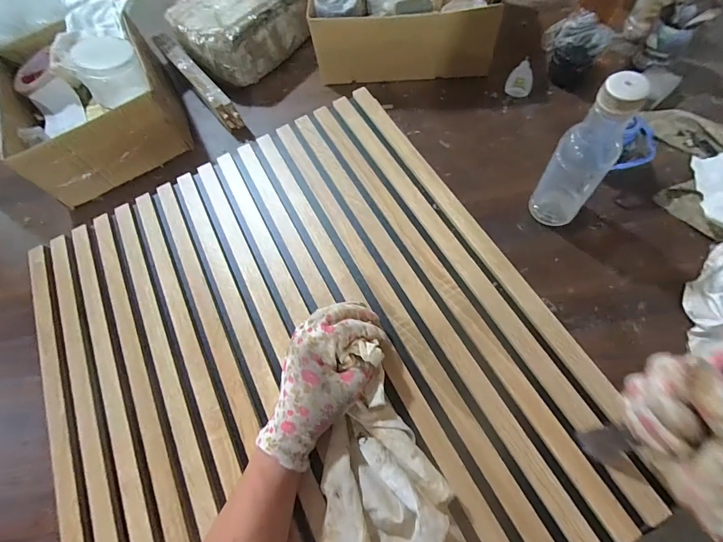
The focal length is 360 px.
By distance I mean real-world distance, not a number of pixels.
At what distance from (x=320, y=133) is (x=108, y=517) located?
0.49m

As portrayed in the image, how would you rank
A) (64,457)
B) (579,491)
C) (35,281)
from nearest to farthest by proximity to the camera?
(579,491) → (64,457) → (35,281)

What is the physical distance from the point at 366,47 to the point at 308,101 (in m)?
0.14

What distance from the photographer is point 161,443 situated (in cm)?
36.1

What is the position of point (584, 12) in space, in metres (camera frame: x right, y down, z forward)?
(0.343, -0.398, 0.552)

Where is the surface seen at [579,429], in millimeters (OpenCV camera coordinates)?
(194, 141, 319)

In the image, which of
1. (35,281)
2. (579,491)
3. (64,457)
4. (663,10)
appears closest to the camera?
(579,491)

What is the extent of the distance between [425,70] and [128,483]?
2.352ft

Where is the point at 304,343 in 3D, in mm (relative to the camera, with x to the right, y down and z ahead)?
(-50, 64, 318)

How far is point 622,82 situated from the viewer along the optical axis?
1.106 ft

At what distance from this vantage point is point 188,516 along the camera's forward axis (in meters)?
0.33

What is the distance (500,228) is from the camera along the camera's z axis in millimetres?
526

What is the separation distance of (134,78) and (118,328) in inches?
15.56

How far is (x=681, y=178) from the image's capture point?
0.51m

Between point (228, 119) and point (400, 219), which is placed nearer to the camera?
point (400, 219)

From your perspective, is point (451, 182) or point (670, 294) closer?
point (670, 294)

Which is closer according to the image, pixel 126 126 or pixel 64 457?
pixel 64 457

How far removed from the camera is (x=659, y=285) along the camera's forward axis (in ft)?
1.51

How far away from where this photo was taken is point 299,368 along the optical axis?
31.2cm

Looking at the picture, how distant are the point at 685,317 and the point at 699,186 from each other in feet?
0.65

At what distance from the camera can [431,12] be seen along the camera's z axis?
1.843ft

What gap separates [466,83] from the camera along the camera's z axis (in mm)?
634

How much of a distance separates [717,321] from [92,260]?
75.9cm
